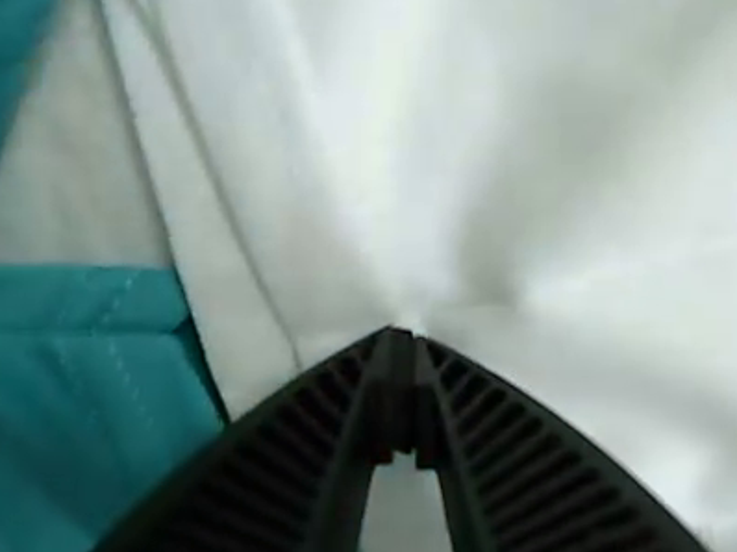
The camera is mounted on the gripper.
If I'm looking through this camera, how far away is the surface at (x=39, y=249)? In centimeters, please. The picture puts the surface at (x=39, y=249) at a depth of 14.7 centimeters.
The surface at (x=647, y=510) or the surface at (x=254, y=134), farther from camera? Out of the surface at (x=647, y=510) and the surface at (x=254, y=134), the one further from the camera is the surface at (x=254, y=134).
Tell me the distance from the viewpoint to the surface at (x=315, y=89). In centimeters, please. Seen from the camera, the surface at (x=315, y=89) lies at a depth of 14.1 centimeters.
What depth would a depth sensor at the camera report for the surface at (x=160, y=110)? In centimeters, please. The range from the camera to the surface at (x=160, y=110) is 14.5 centimeters.
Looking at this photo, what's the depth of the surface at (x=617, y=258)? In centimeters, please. The depth of the surface at (x=617, y=258) is 14.8 centimeters.
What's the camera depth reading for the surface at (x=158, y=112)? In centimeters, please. From the look of it, the surface at (x=158, y=112) is 14.5 centimeters from the camera.
